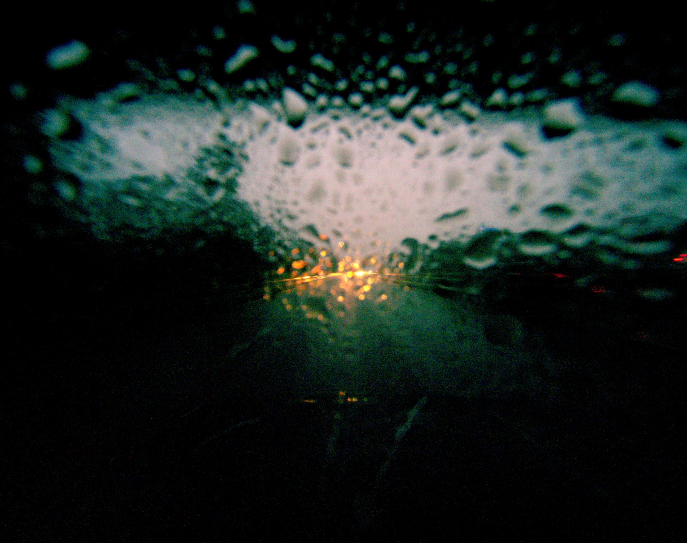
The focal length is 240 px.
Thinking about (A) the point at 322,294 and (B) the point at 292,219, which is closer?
(A) the point at 322,294

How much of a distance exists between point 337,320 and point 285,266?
4351cm

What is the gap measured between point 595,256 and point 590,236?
2032 centimetres

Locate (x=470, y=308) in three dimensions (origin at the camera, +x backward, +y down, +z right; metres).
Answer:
(-10.15, 1.43, 5.29)

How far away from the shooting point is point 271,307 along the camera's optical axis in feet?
41.9

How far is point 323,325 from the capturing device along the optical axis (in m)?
7.64

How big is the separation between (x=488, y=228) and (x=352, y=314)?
2596 inches

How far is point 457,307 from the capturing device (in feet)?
34.0

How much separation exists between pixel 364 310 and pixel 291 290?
16.2 metres

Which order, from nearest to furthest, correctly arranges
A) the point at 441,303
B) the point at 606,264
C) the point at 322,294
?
1. the point at 606,264
2. the point at 441,303
3. the point at 322,294

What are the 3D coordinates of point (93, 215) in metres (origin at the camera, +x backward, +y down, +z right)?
(-44.21, -10.79, -46.13)

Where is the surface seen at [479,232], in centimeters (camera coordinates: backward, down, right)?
(-7099, -1233, 3952)

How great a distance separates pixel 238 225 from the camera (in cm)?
2682

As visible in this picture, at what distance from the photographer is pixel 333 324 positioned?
774 centimetres

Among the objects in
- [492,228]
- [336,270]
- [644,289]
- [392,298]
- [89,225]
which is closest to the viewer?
[336,270]

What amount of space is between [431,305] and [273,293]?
14.5 metres

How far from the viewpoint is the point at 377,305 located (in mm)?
11634

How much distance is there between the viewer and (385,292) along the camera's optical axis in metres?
17.9

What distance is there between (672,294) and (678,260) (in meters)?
72.7

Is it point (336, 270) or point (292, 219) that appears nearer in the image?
point (336, 270)

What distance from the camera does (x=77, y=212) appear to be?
144 feet

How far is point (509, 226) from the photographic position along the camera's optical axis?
218ft

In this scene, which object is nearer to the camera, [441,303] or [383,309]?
[383,309]
